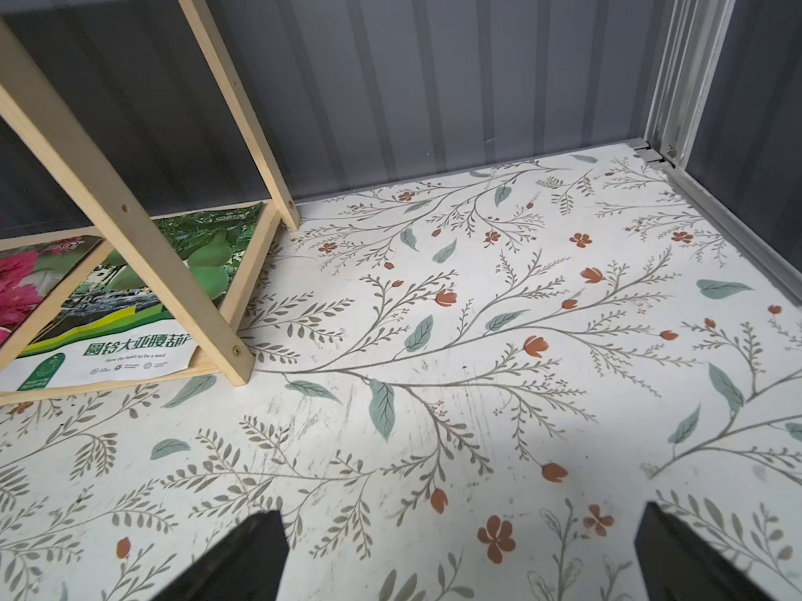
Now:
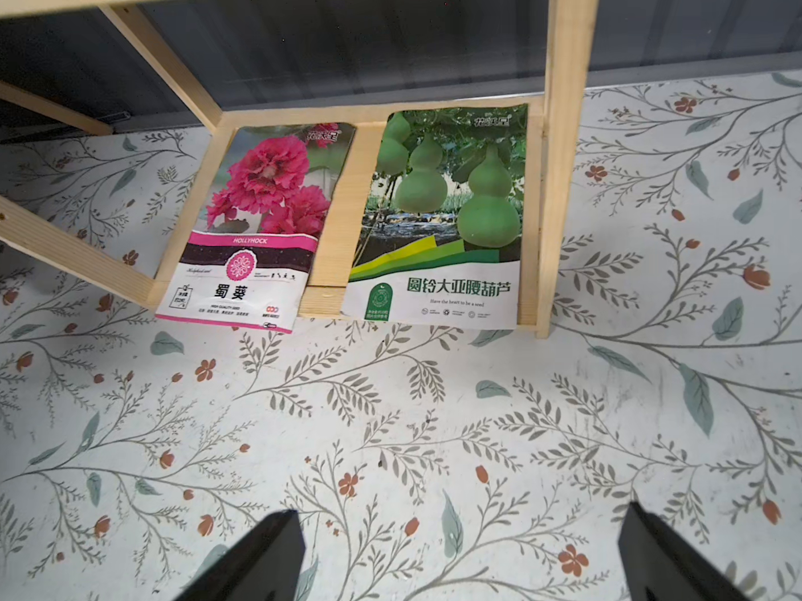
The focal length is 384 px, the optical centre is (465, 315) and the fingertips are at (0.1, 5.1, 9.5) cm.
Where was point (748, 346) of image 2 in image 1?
[434, 351]
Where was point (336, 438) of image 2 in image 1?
out of view
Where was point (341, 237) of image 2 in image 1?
[40, 324]
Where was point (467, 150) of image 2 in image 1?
[196, 238]
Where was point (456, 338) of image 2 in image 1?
[150, 404]
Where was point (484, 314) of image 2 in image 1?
[162, 363]
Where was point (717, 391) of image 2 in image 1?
[402, 395]
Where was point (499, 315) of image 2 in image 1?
[178, 361]
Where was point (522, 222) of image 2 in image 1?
[230, 282]
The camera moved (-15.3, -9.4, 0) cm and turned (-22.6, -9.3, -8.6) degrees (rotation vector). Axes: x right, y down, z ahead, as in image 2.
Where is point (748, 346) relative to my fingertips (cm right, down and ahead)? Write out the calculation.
Match in image 1: (434, 351)
Lens distortion: small
Corrected for the turn = (434, 351) rotated by (22.6, 9.3, 8.6) degrees = (504, 196)
Shift in x = 504 - 748 = -244 px
Pixels from centre = 504 - 465 = 39 px
Depth = (focal length · move right - pixels from centre · move ahead) / shift = (384 · (-15.3) - 39 · 0) / (-244) = (-5875.2 - 0) / (-244) = -5875.2 / (-244) = 24.1 cm
Right of the camera ≈ 17.9 cm
Down from the camera ≈ 1.8 cm
Offset = (right, down, depth) - fingertips = (17.9, 1.8, 24.1) - (0.1, 5.1, 9.5) = (17.8, -3.3, 14.6) cm
Between the fingers? no
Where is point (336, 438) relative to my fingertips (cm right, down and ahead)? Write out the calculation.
Match in image 1: out of view, so can't triangulate
Depth ≈ 26.0 cm
Right of the camera ≈ -8.7 cm
Down from the camera ≈ 7.8 cm
Offset = (right, down, depth) - fingertips = (-8.7, 7.8, 26.0) - (0.1, 5.1, 9.5) = (-8.8, 2.7, 16.5) cm
Between the fingers? no
